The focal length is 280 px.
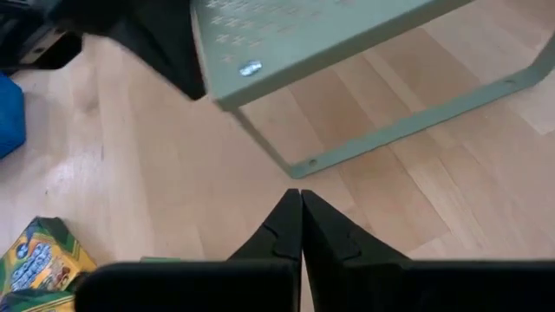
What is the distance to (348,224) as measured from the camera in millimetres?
75

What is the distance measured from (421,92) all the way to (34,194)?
0.466 metres

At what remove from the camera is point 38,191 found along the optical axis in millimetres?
358

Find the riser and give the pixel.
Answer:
[295,35]

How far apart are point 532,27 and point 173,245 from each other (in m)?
0.374

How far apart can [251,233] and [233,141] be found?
0.318 ft

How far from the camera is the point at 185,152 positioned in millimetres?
307

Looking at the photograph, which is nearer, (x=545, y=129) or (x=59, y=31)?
(x=59, y=31)

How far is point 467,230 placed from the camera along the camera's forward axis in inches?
7.70

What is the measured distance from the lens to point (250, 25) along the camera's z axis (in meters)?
0.141

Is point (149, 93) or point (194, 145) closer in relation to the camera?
point (194, 145)

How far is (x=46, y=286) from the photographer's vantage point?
260 mm

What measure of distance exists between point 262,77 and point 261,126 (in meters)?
0.166

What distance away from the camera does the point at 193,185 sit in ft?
0.936

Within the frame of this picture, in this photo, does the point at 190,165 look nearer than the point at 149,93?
Yes

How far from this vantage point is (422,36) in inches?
10.61

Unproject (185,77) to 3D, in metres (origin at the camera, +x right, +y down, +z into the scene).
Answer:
(-0.056, -0.047, 0.171)

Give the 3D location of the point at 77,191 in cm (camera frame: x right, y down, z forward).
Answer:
(-24.0, 4.4, 33.6)
